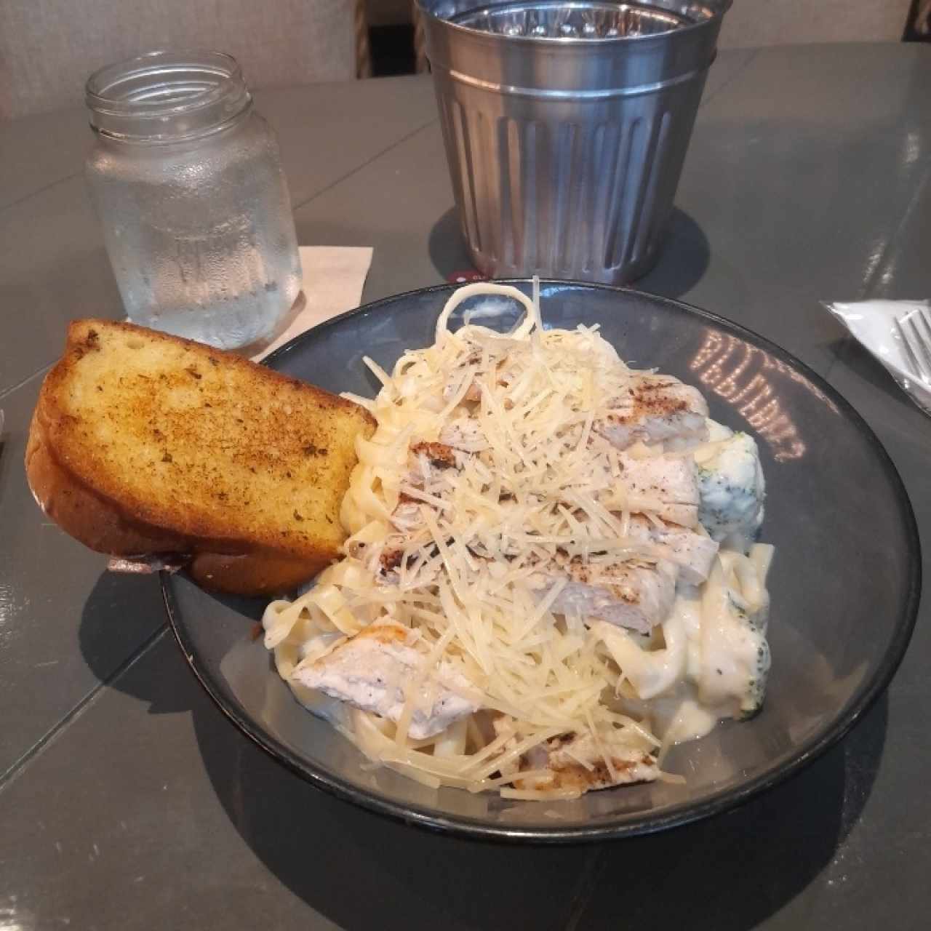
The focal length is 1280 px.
Q1. Tell me how long the grilled chicken slice located at (388, 678) is, end to end. [centimetres] Answer in JSON.
A1. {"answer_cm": 5.8}

Q2. Tell me how long the glass mason jar is, end to end. [centimetres] Answer in JSON.
A2. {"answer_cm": 13.1}

Q3. Pick the farther one: the white napkin located at (325, 288) or the toasted bread crust. Answer in JSON.
A3. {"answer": "white napkin"}

Q4. Tell me the width of the glass mason jar in the real world. [centimetres] Answer in JSON.
A4. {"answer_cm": 8.0}

Q5. Any idea how wide the grilled chicken slice located at (388, 678) is? [centimetres] Answer in JSON.
A5. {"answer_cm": 2.8}

Q6. What's the minimum gripper opening that fits around the toasted bread crust? [centimetres] Answer in JSON.
A6. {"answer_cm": 6.9}

Q7. Give the depth of the grilled chicken slice located at (388, 678) relative to the camera. [centimetres] Answer in JSON.
A7. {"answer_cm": 39.9}

